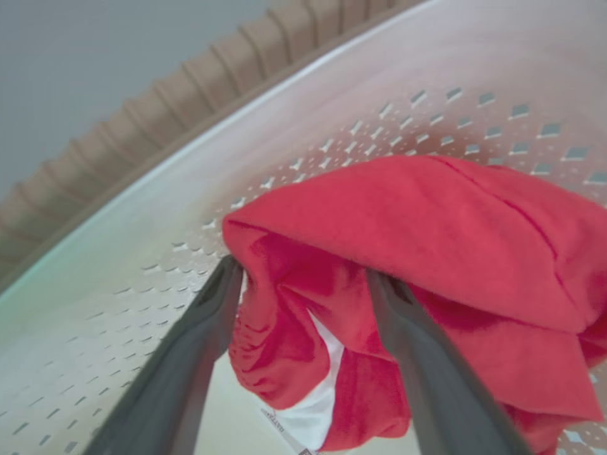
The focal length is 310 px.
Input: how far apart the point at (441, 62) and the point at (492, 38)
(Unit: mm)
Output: 16 mm.
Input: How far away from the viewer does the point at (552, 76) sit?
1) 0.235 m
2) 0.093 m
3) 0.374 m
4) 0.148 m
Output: 2)
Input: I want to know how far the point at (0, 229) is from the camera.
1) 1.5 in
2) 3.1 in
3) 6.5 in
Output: 2)
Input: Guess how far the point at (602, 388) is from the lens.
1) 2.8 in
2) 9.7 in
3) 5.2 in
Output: 3)
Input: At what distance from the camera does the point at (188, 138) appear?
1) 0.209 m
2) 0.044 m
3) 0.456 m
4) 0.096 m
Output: 4)
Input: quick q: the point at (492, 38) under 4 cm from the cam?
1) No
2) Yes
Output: 1)
